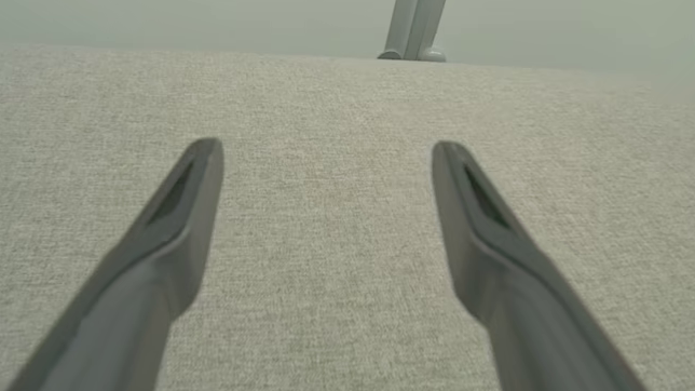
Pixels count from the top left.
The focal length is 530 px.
**Question:** Measured from the camera, is point [235, 94] farther than point [249, 359]?
**Answer:** Yes

**Question:** Could you estimate how far point [354, 2] is from the camera? Answer in a sentence.
**Answer:** Measured from the camera, point [354, 2] is 654 mm away.

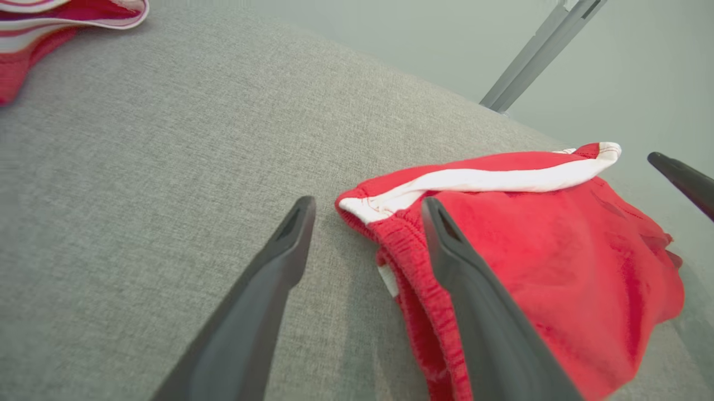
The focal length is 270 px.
**Question:** Measured from the camera, is point [141, 224] farther than point [121, 111]?
**Answer:** No

**Question:** Could you estimate how far point [397, 52] is from the camera? Answer in a sentence.
**Answer:** Measured from the camera, point [397, 52] is 579 mm away.

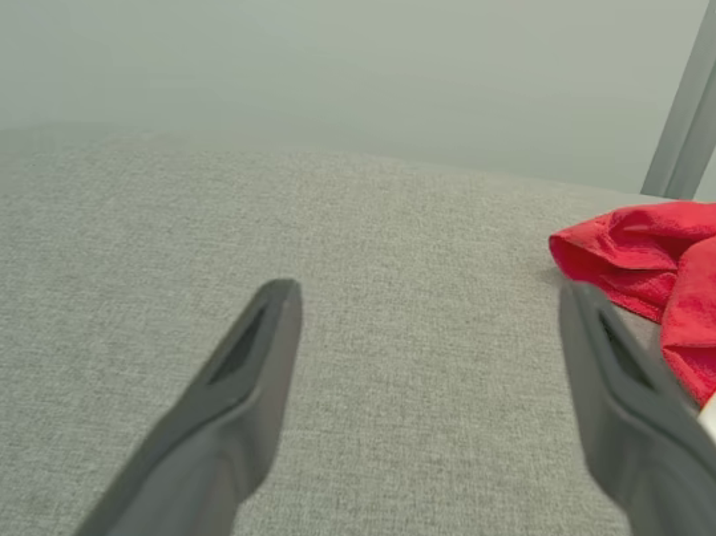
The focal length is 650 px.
**Question:** Could you estimate how far point [215, 45] is from the camera? Answer in a sentence.
**Answer:** Measured from the camera, point [215, 45] is 754 mm away.

